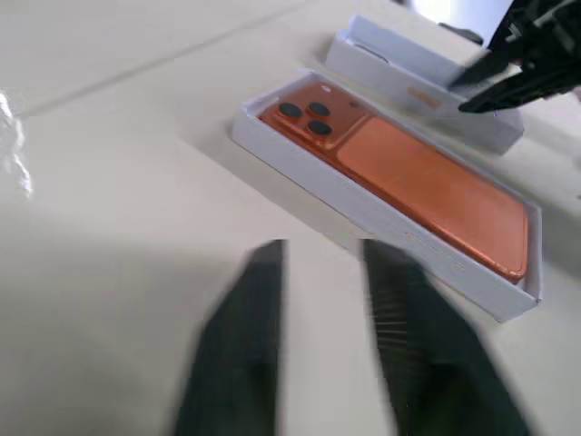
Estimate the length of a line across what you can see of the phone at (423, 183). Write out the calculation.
Actual span ≈ 15.6 cm
Edge pixels: (289, 95), (526, 250)
Apparent span = sqrt((526 - 289)^2 + (250 - 95)^2) = 283 px
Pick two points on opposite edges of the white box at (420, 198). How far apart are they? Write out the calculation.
Actual span ≈ 17.5 cm
Edge pixels: (264, 94), (541, 279)
Apparent span = sqrt((541 - 264)^2 + (279 - 94)^2) = 333 px
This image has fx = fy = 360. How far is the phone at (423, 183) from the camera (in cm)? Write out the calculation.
Distance = focal length * actual span / apparent span = 360 * 15.6 / 283 = 19.8 cm
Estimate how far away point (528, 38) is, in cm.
23.5
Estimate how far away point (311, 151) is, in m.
0.186
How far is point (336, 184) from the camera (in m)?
0.185
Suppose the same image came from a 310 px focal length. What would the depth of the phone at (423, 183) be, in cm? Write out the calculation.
Distance = focal length * actual span / apparent span = 310 * 15.6 / 283 = 17.1 cm
